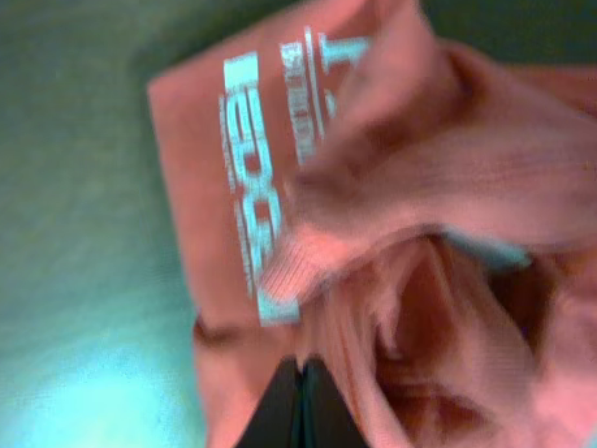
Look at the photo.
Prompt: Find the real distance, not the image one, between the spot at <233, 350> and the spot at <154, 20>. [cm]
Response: 14.4

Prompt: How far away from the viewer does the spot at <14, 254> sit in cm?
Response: 21.8

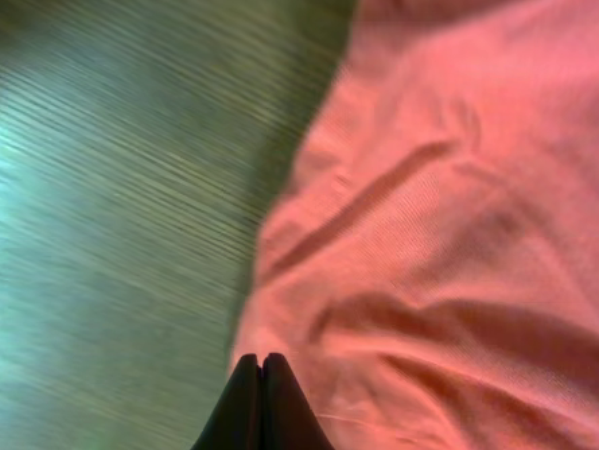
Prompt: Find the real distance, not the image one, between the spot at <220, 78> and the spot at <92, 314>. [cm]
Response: 9.6

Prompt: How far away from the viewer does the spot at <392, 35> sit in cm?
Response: 10.8

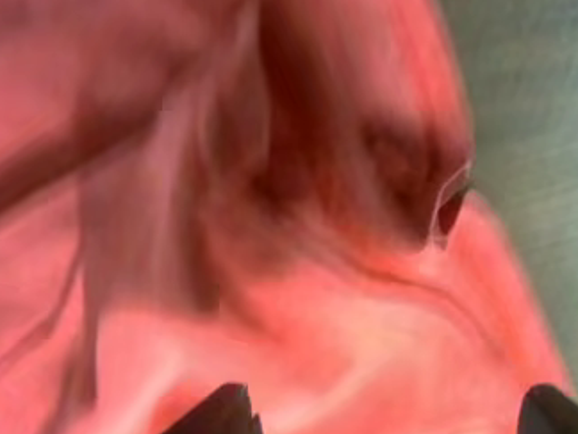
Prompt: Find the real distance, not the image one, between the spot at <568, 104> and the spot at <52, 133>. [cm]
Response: 13.7

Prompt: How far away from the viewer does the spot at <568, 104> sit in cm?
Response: 12.6

